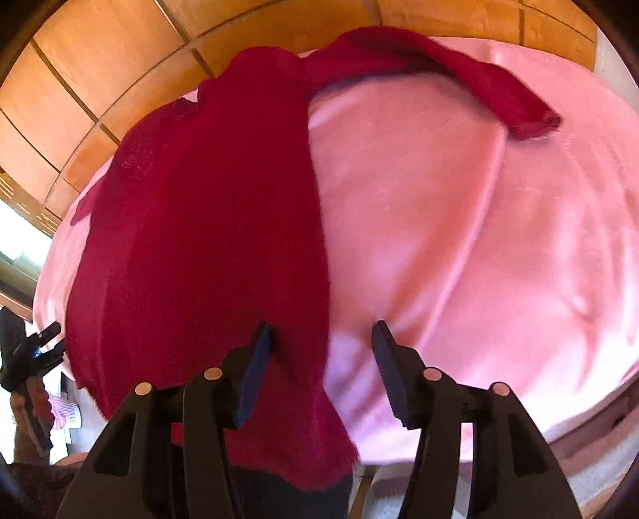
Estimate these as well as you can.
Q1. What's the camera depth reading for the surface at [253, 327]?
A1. Maybe 12.3 centimetres.

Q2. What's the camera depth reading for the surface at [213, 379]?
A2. Maybe 7.1 centimetres.

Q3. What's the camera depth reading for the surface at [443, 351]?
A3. Maybe 9.9 centimetres.

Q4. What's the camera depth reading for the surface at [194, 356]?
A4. Maybe 12.7 centimetres.

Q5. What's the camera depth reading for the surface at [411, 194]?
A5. Maybe 12.0 centimetres.

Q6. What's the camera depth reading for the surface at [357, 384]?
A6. Maybe 10.7 centimetres.

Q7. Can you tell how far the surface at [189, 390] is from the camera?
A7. 6.3 centimetres or so.

